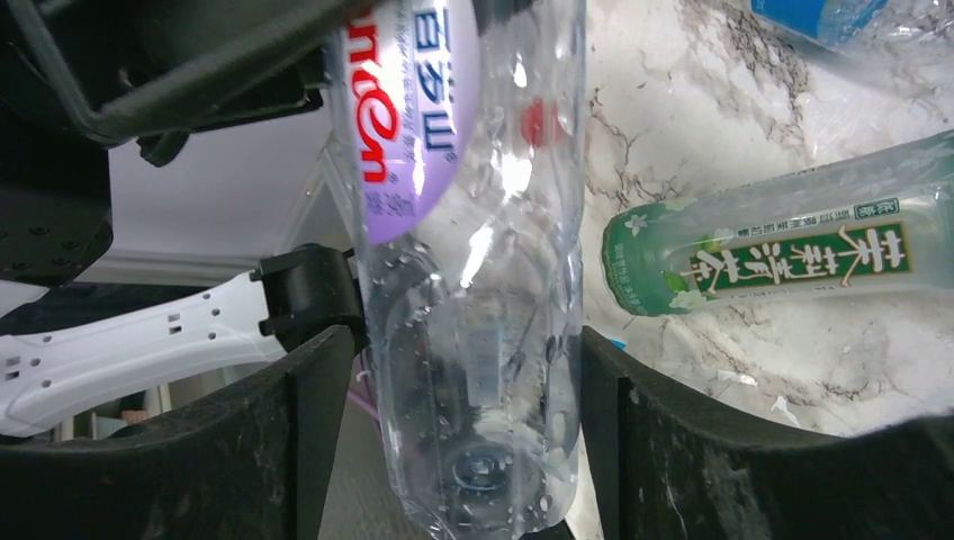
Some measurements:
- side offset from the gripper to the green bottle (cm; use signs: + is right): 15.4
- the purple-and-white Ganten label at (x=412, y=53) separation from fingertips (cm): 8.6
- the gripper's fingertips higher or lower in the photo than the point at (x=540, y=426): higher
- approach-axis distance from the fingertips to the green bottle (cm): 5.8
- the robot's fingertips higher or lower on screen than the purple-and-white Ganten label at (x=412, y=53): lower
